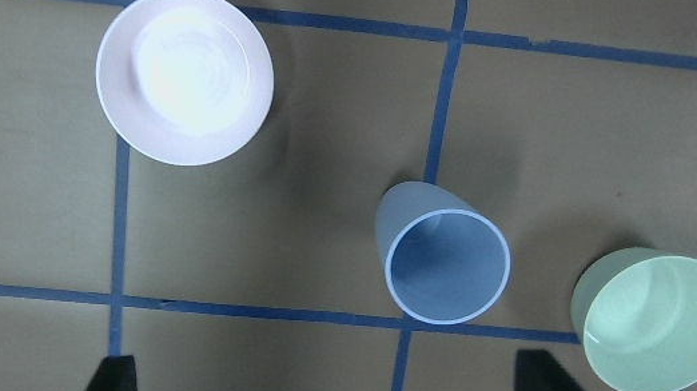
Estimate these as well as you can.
How far to the left or right of where the gripper is pointing is the cup at pixel (446, 255) in cm? Number only. Use signs: + is right.
+11.5
Looking at this photo, what's the depth of the cup at pixel (446, 255) in cm? Number only.
45.7
